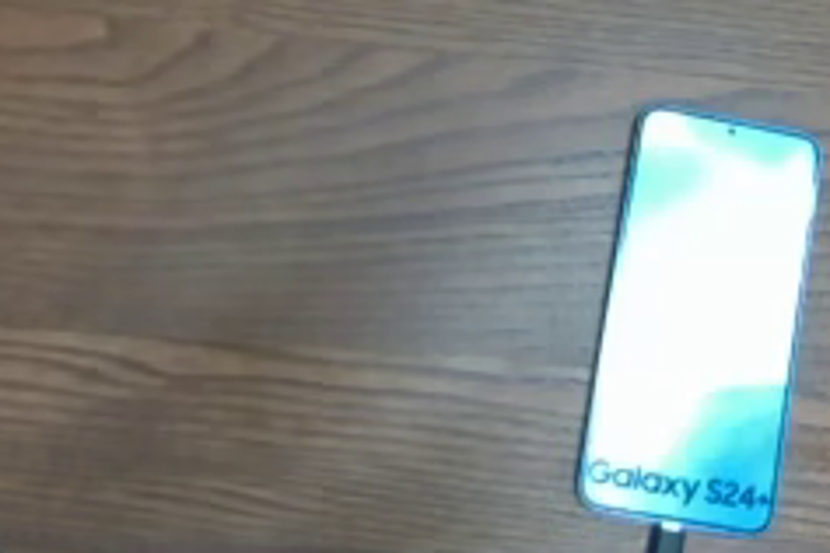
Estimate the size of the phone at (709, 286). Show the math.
Physical span ≈ 15.8 cm
Opposite edges: (670, 524), (737, 120)
Apparent span = √((737 − 670)² + (524 − 120)²) = 410 px
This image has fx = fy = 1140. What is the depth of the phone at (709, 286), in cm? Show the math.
Distance from the camera = focal length × physical span ÷ apparent span = 1140 × 15.8 ÷ 410 = 43.9 cm
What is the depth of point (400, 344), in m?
0.436
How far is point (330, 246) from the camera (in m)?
0.440
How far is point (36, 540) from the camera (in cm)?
40.9
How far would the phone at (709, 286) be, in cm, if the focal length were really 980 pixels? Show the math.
Distance from the camera = focal length × physical span ÷ apparent span = 980 × 15.8 ÷ 410 = 37.8 cm
